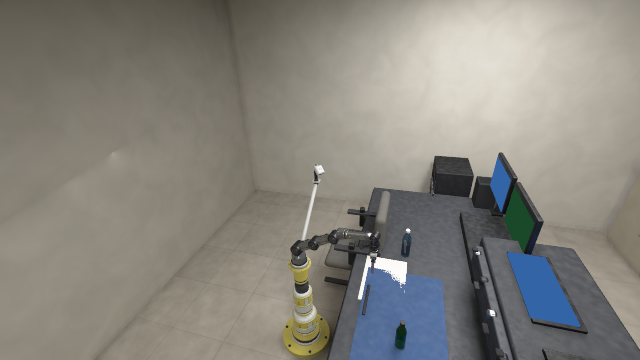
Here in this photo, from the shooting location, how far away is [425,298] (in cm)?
206.4

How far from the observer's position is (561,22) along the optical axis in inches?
115.62

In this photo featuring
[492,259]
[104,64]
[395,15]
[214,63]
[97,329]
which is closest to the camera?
[492,259]

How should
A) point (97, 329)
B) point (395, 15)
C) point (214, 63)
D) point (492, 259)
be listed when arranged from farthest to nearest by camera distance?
point (214, 63), point (395, 15), point (97, 329), point (492, 259)

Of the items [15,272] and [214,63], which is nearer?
[15,272]

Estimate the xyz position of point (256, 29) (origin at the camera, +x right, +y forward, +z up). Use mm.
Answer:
(-814, 3812, 1930)

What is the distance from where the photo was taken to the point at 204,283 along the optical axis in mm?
3263

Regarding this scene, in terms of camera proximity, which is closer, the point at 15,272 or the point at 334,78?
the point at 15,272

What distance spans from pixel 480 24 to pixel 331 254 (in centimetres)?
284.1

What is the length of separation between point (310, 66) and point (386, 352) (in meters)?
3.283

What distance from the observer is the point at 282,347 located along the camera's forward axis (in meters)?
2.587

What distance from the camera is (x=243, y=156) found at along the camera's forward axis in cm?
457.8

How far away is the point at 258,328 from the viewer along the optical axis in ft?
9.046

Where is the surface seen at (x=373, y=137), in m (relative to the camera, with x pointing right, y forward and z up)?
(0.727, 4.039, 0.578)

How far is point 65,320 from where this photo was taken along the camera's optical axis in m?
2.299

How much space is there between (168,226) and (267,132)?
194.3 cm

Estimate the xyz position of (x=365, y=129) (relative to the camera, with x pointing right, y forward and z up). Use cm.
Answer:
(61.5, 401.9, 68.3)

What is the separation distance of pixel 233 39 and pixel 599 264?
5129 mm

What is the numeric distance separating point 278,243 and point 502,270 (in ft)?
8.553

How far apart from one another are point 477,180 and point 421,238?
3.028 ft

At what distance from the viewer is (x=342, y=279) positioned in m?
3.174

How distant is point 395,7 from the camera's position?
10.737 ft

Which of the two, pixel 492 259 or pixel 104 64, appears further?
pixel 104 64
